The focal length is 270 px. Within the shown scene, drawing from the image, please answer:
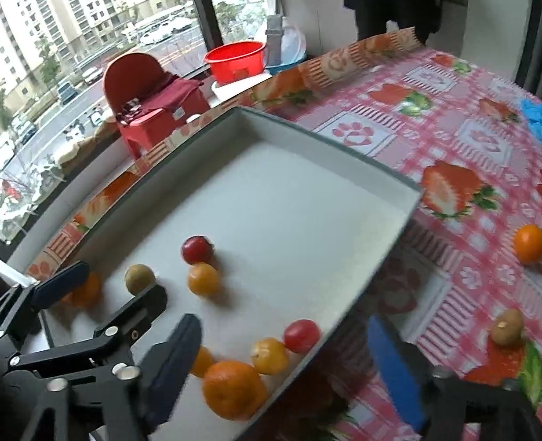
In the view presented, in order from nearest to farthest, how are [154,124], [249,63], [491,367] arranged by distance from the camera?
[491,367] → [154,124] → [249,63]

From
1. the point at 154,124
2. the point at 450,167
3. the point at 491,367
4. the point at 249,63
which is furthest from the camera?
the point at 249,63

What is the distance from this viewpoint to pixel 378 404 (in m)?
0.128

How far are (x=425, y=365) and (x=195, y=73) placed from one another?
1.660 meters

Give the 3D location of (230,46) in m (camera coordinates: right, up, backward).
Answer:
(-0.246, 1.018, -1.328)

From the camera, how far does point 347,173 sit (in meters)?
0.225

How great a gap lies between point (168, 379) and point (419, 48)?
655 millimetres

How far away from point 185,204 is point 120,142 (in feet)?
4.099

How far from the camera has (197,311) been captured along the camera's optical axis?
182 millimetres

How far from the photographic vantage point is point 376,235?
0.195 metres

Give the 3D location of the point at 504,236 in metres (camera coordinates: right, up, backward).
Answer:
(0.206, -0.007, -0.174)

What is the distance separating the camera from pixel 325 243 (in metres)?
0.199

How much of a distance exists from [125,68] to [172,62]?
75.9 cm

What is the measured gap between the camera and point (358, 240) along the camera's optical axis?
195mm

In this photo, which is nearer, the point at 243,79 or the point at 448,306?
the point at 448,306

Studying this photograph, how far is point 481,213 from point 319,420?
218 mm

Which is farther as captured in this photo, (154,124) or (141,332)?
(154,124)

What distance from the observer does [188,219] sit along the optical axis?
23.4 centimetres

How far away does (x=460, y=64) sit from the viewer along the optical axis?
0.378 m

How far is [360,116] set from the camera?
0.962ft

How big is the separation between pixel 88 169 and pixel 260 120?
1293 mm

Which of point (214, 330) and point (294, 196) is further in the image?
point (294, 196)

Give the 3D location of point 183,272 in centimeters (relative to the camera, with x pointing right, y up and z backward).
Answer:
(-7.0, -4.0, -20.3)
